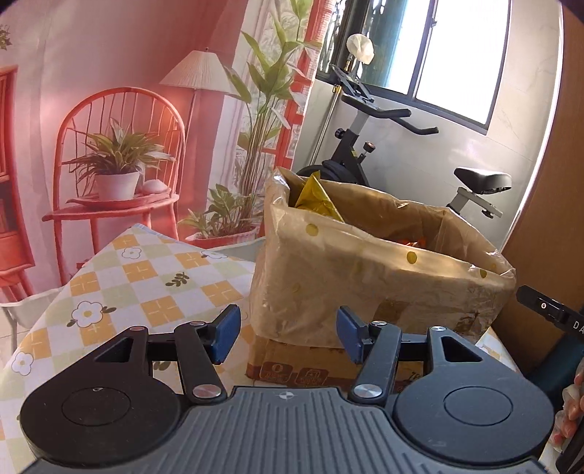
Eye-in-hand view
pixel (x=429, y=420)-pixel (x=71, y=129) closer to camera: Pixel (x=429, y=420).
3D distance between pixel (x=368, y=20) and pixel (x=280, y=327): 194.3 centimeters.
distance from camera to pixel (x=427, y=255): 21.6 centimeters.
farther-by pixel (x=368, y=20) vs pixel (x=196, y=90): 61.1 centimeters.
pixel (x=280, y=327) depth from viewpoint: 26.1 centimeters.
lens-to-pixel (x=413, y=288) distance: 23.8 centimeters.
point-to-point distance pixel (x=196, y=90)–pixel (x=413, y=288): 74.6 centimeters.
